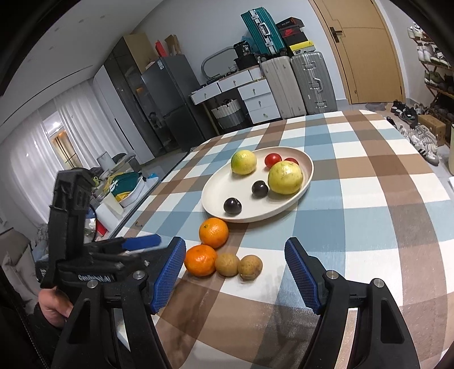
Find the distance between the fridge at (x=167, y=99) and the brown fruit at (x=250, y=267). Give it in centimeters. 249cm
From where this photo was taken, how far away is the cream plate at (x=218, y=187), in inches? 13in
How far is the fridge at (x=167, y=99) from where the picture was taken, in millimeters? 1990mm
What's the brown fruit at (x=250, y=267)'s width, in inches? 1in
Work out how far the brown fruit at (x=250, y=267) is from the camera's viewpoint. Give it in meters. 0.17m
